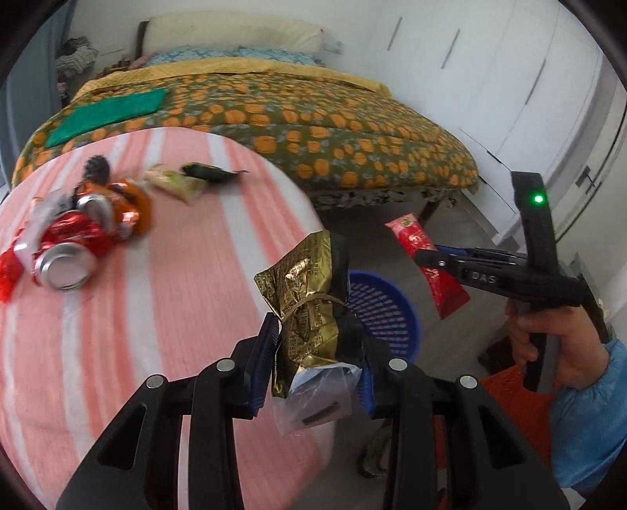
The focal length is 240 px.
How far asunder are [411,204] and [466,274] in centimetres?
127.7

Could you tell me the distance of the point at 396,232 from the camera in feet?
0.857

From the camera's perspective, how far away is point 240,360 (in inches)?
3.22

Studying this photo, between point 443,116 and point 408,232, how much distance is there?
198.3 centimetres

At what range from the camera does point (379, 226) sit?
1088mm

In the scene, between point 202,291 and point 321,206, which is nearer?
point 202,291

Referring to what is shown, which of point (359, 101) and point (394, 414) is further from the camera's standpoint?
point (359, 101)

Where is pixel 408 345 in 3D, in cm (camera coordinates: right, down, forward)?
(21.5, 18.5, 48.9)

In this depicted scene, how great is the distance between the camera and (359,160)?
60.3 centimetres

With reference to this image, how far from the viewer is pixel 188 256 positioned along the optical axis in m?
0.207

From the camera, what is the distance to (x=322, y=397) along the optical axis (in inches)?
3.37

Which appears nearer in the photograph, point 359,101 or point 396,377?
point 396,377

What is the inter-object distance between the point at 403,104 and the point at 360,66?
161.8 cm

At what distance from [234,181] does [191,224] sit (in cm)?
9.8

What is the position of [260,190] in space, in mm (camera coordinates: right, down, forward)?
(-68, -95, 297)

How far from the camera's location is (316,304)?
0.098 metres

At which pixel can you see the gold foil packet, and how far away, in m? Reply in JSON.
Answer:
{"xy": [310, 310], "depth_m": 0.098}

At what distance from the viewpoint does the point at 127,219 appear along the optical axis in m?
0.177
